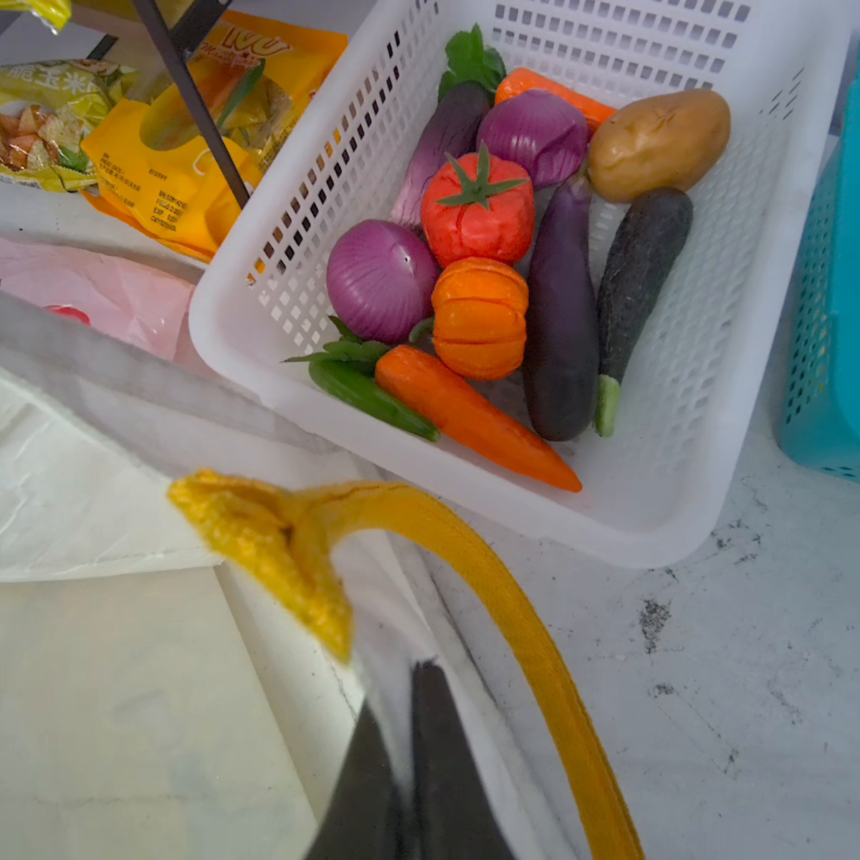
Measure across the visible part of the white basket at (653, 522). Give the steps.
Real span ≈ 26.5 cm
Opposite edges: (277, 156), (784, 298)
Apparent span = √((784 - 277)² + (298 - 156)²) = 527 px
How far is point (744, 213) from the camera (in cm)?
26.8
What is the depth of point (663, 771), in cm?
25.7
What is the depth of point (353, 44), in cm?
29.3
